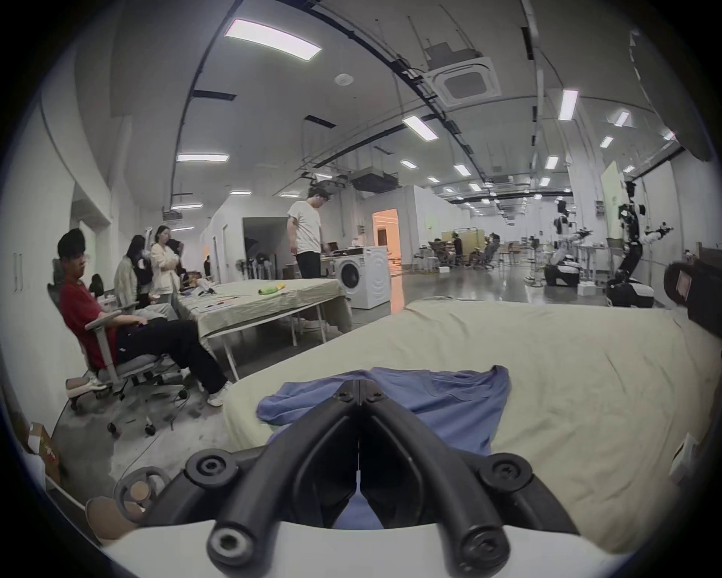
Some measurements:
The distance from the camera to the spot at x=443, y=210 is 8.3 m.
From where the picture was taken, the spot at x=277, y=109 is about 4.4 m away.
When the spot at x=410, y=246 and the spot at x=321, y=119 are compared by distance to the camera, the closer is the spot at x=321, y=119.
